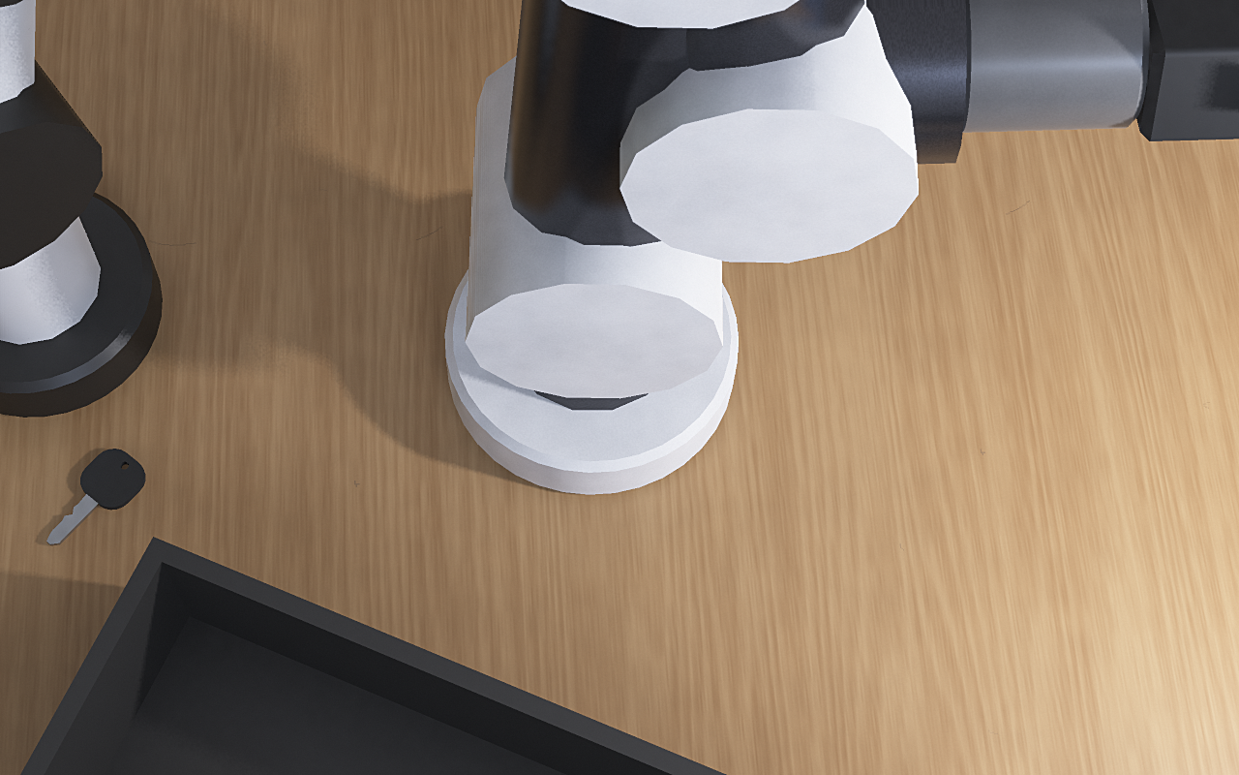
- What distance is there between the key located at 103,489 and the spot at 103,187 (millimeters)? Use a full sentence.
- The estimated distance from the spot at 103,187 to the key located at 103,489 is 171 mm.
- What distance is there between the spot at 464,245 and the spot at 188,728 (millimeters)? Use a full sentence.
- The estimated distance from the spot at 188,728 to the spot at 464,245 is 280 mm.
- What distance is there between the spot at 161,368 and the spot at 746,11 (millimeters)? Use a full sentence.
- The estimated distance from the spot at 746,11 to the spot at 161,368 is 458 mm.
- What distance is there between the spot at 179,573 and the spot at 1162,270 (millimeters)? Use a full sentence.
- The estimated distance from the spot at 1162,270 to the spot at 179,573 is 516 mm.
- which one is more distant the spot at 746,11 or the key located at 103,489
Use a full sentence.
- Of the spot at 746,11 and the key located at 103,489, the camera is farther from the key located at 103,489.
- What's the range from the camera to the spot at 464,245 (millimeters)? Use a full sentence.
- The spot at 464,245 appears at a camera distance of 1016 mm.
- What's the camera depth reading for the spot at 161,368 (millimeters)? Use a full sentence.
- In camera coordinates, the spot at 161,368 has a depth of 981 mm.
